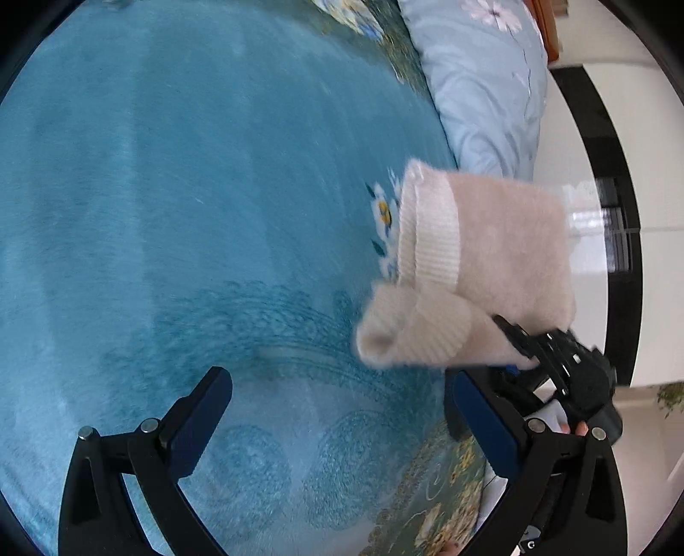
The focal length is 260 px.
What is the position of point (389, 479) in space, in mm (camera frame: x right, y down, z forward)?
(43, 164, 189)

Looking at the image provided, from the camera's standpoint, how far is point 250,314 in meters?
0.122

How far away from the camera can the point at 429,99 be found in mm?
303

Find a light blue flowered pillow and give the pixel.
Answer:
[483,86]

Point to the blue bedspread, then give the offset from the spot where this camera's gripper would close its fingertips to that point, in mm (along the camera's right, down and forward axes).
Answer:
(193, 214), offset (-67, -71, -28)

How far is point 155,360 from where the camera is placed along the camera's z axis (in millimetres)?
88

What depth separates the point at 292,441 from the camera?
0.427ft

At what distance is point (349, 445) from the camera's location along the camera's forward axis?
0.159m

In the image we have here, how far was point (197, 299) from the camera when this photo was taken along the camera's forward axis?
104mm

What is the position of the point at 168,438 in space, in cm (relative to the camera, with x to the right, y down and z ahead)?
(-4.9, 4.1, 5.5)

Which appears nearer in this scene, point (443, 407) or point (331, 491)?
point (331, 491)

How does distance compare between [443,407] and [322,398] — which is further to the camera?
[443,407]

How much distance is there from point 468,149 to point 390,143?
0.220 meters

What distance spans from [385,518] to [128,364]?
0.254 metres

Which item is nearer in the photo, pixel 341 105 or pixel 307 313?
pixel 307 313

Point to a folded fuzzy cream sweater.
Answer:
[492, 265]

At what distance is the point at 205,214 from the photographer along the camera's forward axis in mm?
106

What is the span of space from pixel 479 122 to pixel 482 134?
2.3 centimetres

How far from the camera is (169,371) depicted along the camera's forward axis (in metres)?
0.092

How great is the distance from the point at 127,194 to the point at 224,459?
0.131 m
